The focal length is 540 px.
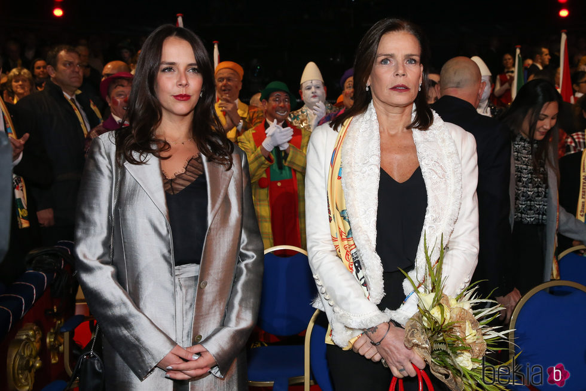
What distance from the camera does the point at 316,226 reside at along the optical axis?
1866mm

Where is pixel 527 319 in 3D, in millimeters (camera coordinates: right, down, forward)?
(980, 517, 2252)

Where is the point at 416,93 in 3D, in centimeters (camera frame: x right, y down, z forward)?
(44, -37, 194)

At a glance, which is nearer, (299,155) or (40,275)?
(40,275)

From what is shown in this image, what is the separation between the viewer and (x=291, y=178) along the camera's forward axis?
4.20m

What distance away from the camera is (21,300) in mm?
2158

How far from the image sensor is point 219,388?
176cm

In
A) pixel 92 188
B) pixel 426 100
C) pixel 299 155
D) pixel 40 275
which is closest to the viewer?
pixel 92 188

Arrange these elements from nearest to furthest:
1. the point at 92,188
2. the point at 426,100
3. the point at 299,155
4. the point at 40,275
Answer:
1. the point at 92,188
2. the point at 426,100
3. the point at 40,275
4. the point at 299,155

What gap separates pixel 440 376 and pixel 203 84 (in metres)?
1.26

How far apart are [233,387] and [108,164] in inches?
33.0

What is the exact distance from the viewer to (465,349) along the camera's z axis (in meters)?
1.56

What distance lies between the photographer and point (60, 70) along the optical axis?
444 cm

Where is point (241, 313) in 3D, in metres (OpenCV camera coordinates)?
(-0.17, 0.39, 1.80)

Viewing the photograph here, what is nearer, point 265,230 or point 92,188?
point 92,188

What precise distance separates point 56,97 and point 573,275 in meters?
3.85

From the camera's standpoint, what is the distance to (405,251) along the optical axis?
183 cm

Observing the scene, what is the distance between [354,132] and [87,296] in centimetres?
105

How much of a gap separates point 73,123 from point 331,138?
2997 mm

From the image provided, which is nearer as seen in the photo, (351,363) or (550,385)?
(351,363)

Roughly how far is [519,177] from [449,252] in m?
1.52

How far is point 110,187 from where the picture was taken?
1.73m

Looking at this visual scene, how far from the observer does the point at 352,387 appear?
177 centimetres
